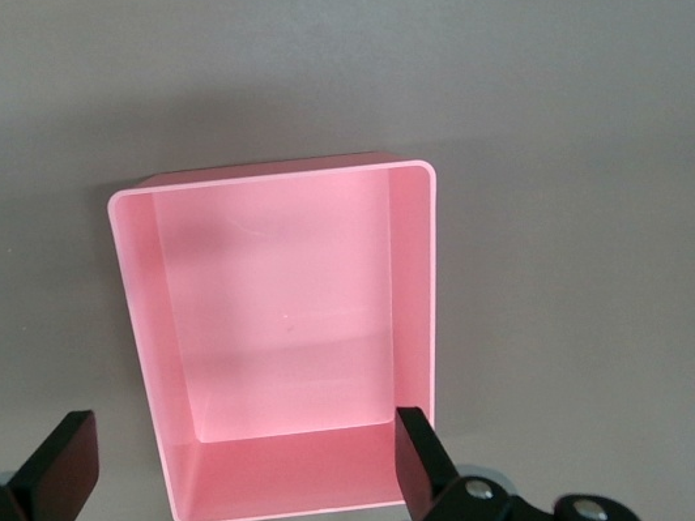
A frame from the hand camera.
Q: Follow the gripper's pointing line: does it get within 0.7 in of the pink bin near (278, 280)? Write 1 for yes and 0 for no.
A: 0
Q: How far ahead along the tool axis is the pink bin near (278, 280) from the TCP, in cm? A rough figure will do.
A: 33 cm
